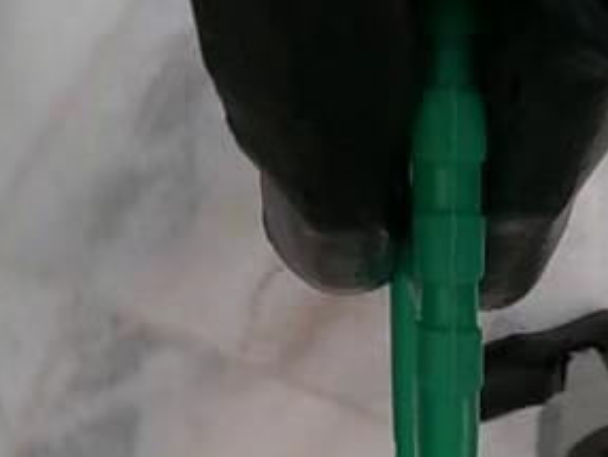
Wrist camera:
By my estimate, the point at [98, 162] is 0.712 m from the camera.
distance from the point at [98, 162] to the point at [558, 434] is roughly 0.426 m
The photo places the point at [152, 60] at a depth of 0.700 m.
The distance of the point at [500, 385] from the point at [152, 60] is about 0.388 m.
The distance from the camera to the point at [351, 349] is 0.730 m.
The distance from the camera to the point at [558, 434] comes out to 0.488 m.
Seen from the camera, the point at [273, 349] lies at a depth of 0.733 m.
